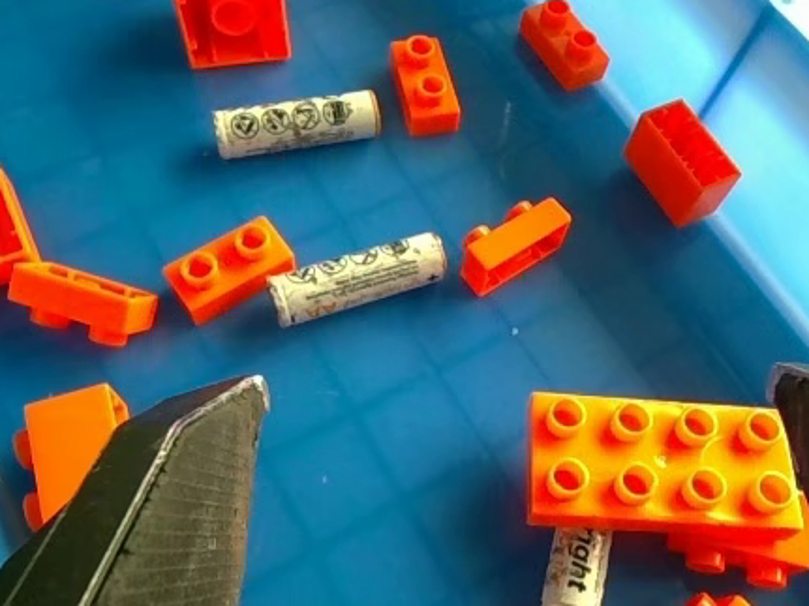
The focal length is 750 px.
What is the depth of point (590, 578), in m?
0.16
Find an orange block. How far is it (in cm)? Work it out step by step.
Position in the image: (530, 233)
Opposite edges: (462, 272), (564, 210)
Size in the image = sqrt((564 - 462)^2 + (272 - 210)^2) = 119 px
True size: about 3.3 cm
Depth = focal length * true size / size in the image = 750 * 3.3 / 119 = 20.8 cm
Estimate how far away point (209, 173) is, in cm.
20.9
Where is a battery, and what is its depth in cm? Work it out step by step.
Position in the image: (365, 276)
Opposite edges: (275, 303), (444, 252)
Size in the image = sqrt((444 - 275)^2 + (303 - 252)^2) = 177 px
True size: about 4.5 cm
Depth = focal length * true size / size in the image = 750 * 4.5 / 177 = 19.1 cm
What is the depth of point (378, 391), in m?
0.19
